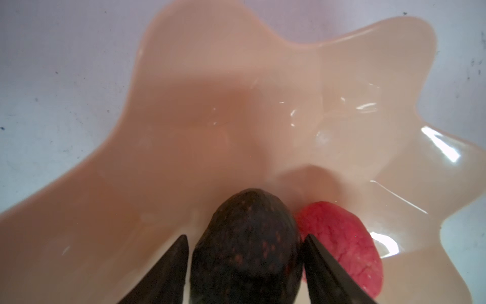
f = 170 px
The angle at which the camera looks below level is 79°.
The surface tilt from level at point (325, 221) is 42°.
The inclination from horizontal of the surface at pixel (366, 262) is 17°.
